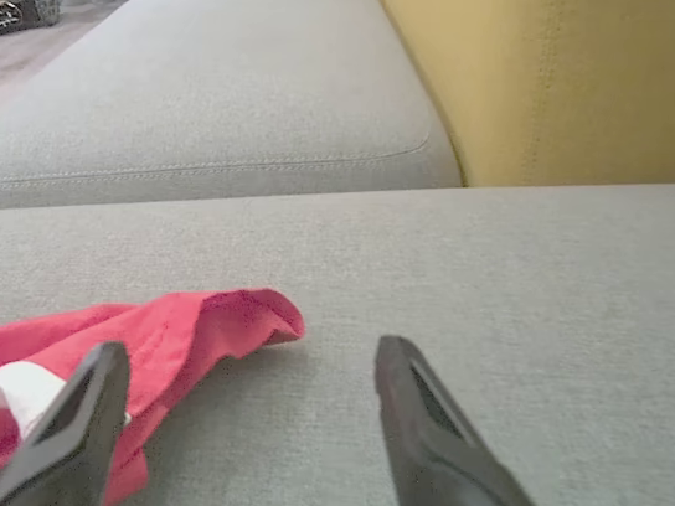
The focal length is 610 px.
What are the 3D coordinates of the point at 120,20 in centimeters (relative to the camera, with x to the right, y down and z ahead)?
(-38.3, -41.2, 107.2)

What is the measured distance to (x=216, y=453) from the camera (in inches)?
8.62

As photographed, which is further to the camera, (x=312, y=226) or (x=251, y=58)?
(x=251, y=58)

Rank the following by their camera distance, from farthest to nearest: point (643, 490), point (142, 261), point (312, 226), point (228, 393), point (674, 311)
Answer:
point (312, 226) > point (142, 261) > point (674, 311) > point (228, 393) > point (643, 490)

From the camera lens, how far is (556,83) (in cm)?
51.8

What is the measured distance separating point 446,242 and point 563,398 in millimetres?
128

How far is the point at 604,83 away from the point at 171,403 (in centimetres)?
43.5

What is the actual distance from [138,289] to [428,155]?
37.9 centimetres

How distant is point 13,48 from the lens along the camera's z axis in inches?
103.73

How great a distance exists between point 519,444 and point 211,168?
0.427 m

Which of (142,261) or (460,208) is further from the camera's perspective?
(460,208)

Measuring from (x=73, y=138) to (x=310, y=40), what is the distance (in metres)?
0.367

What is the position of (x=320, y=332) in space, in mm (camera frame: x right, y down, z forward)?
(-8, 37, 277)

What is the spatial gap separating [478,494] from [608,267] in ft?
0.931

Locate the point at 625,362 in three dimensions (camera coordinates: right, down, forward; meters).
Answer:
(0.117, 0.046, 0.266)

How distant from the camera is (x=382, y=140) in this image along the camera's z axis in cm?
60.9

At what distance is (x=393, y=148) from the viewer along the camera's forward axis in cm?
60.6

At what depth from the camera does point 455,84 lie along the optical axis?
684mm

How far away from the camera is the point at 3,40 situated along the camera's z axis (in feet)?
9.316

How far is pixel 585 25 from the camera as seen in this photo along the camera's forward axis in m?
0.492

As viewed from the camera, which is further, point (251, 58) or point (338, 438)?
point (251, 58)

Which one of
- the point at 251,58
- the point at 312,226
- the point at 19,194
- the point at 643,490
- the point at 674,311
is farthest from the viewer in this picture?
the point at 251,58

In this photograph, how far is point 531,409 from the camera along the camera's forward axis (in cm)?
24.1
